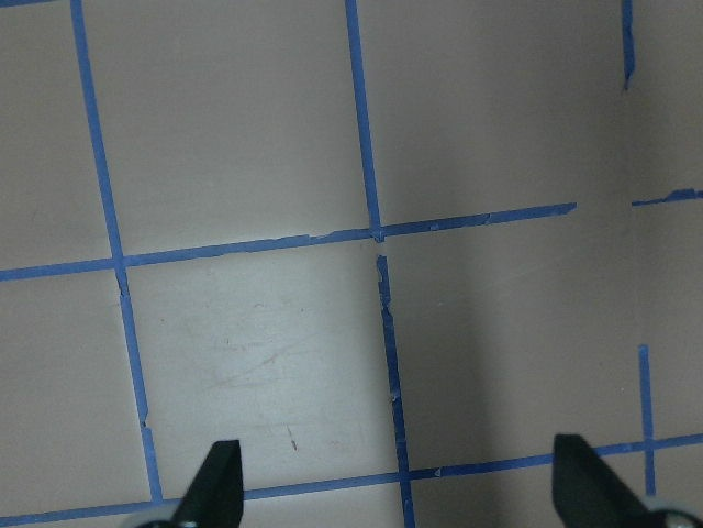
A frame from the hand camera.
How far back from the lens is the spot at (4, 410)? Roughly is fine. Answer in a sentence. The camera is 0.48 m from the spot at (4, 410).
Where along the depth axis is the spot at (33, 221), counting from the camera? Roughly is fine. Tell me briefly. About 0.46 m.
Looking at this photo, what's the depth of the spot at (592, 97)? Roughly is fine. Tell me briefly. 0.46 m or so.
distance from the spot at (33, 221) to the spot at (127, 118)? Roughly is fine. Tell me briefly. Looks like 0.13 m.
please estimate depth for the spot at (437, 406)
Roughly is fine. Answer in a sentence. It's about 0.49 m away.
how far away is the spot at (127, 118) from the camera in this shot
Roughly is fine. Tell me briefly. About 0.46 m.
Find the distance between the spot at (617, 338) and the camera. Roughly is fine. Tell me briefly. Maybe 0.49 m.
